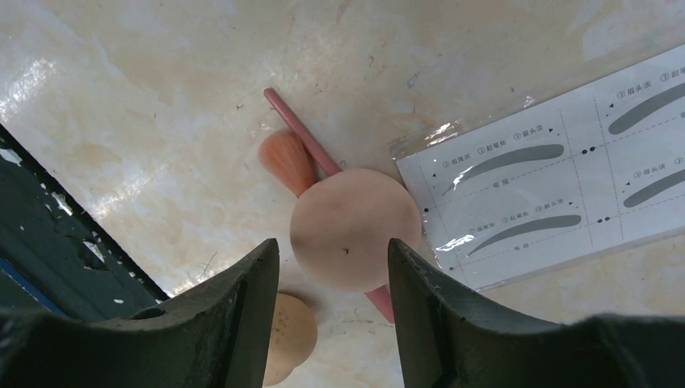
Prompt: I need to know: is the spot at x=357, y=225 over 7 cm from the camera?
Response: Yes.

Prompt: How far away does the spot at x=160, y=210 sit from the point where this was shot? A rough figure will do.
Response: 18 cm.

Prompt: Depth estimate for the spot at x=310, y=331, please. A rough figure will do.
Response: 18 cm.

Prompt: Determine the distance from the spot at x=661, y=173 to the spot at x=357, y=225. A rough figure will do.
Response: 13 cm.

